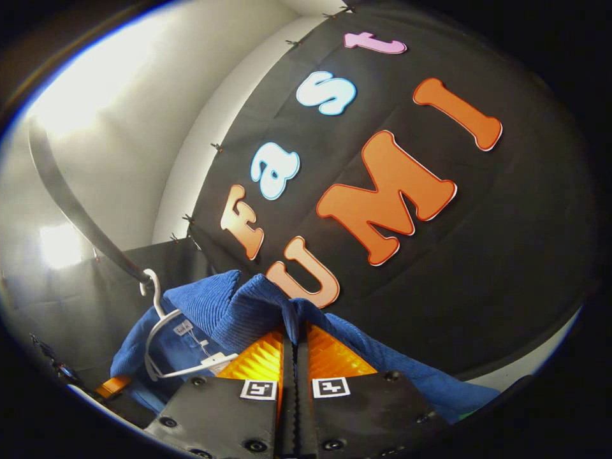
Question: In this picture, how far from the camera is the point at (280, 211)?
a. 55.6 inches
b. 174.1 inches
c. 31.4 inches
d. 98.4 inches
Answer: c.

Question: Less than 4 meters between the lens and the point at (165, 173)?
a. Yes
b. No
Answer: a.

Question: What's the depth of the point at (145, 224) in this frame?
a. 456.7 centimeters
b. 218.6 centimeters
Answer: b.

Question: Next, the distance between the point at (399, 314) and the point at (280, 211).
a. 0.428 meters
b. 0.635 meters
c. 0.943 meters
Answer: b.

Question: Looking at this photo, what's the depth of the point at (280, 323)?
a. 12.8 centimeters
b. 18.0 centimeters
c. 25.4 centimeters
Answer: a.

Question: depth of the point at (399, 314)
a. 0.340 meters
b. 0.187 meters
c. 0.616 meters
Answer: c.

